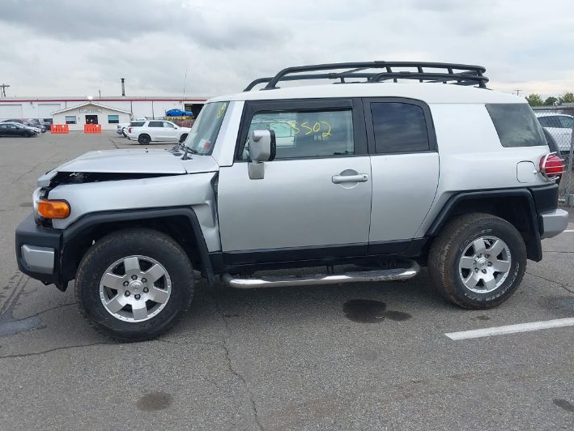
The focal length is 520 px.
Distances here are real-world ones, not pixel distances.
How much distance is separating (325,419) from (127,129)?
1372 inches

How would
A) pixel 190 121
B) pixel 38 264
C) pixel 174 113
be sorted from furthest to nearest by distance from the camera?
pixel 174 113 > pixel 190 121 > pixel 38 264

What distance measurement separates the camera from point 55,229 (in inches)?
155

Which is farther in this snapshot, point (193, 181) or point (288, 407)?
point (193, 181)

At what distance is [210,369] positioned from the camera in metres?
3.61

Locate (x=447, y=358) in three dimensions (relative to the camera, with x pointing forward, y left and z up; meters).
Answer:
(3.79, -1.15, -1.03)

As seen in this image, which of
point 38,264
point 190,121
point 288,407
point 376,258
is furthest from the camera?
point 190,121

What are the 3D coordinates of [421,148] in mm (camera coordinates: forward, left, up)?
(4426, -1139, 568)

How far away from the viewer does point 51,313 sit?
15.0ft

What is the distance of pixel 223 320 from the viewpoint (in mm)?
4457

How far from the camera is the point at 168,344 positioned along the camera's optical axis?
3989 mm

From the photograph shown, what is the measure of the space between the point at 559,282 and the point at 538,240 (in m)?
1.07

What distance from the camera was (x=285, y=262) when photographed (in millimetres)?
4333

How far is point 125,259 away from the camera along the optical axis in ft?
12.7

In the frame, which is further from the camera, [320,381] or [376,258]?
[376,258]

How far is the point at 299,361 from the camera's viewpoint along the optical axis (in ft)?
12.2

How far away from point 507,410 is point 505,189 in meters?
2.07

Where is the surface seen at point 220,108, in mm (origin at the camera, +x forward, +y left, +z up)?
(4468, 578, 926)

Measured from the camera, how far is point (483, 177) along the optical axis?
449cm

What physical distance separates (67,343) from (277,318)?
1.70 metres

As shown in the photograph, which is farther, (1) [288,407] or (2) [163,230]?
(2) [163,230]

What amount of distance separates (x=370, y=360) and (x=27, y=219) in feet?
9.91

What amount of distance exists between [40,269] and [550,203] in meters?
4.36
